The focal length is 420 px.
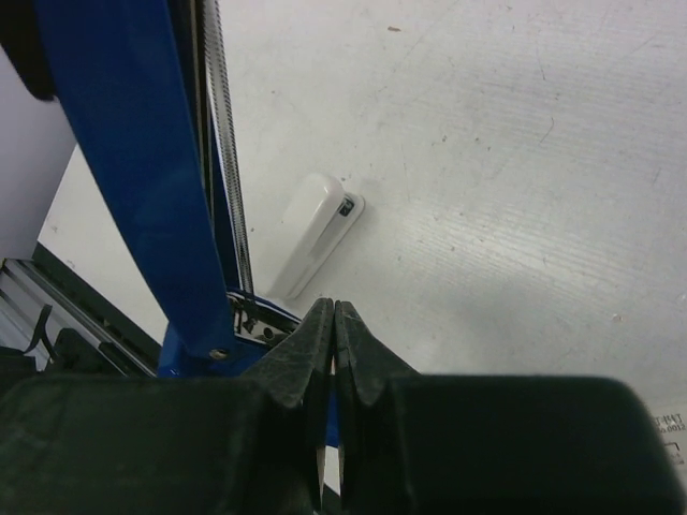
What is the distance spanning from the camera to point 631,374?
9.16 inches

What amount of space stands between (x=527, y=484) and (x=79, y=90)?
83 mm

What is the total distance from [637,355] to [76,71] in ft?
0.916

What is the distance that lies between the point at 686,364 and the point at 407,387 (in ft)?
0.864

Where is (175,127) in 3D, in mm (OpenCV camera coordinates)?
(-32, -25, 81)

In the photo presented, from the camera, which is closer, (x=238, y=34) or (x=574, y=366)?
(x=574, y=366)

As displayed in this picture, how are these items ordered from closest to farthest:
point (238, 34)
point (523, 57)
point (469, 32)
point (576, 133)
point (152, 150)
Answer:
point (152, 150) → point (576, 133) → point (523, 57) → point (469, 32) → point (238, 34)

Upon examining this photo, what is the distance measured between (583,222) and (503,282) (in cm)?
6.0

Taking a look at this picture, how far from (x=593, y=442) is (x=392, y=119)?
326 mm

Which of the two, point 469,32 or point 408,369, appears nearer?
point 408,369

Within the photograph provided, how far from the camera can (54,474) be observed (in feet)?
0.095

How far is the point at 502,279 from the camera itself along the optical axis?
274mm

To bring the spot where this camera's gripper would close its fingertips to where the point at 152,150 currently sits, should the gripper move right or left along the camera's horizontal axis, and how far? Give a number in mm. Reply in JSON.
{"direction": "left", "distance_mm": 34}

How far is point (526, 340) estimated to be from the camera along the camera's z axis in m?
0.261

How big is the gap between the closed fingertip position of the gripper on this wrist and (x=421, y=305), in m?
0.159

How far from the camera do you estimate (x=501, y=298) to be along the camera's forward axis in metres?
0.272

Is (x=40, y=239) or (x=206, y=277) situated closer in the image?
(x=206, y=277)

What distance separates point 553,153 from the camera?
0.272m

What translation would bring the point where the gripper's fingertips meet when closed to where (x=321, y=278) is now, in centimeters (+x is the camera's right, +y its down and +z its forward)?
(-1.3, -0.1, 18.9)

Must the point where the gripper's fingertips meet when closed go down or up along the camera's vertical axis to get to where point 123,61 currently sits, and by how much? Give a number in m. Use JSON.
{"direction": "up", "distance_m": 0.051}

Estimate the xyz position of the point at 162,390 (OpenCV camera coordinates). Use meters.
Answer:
(-0.014, 0.011, 0.033)

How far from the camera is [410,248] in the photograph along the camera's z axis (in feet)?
1.008

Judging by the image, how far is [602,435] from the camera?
31mm

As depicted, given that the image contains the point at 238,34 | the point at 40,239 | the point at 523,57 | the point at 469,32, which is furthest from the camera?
the point at 40,239

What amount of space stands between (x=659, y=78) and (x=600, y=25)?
5.3cm

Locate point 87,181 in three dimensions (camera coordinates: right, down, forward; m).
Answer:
(-0.316, -0.093, 0.522)

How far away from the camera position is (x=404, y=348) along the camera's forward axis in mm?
297
